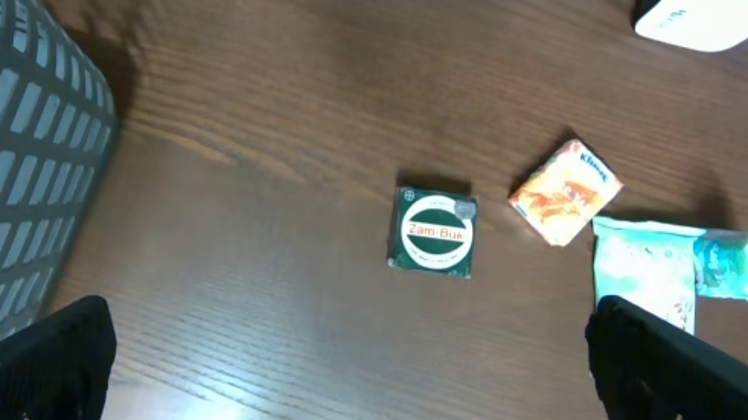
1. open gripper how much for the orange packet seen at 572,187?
0.075 m
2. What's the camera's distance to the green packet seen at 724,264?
0.366 m
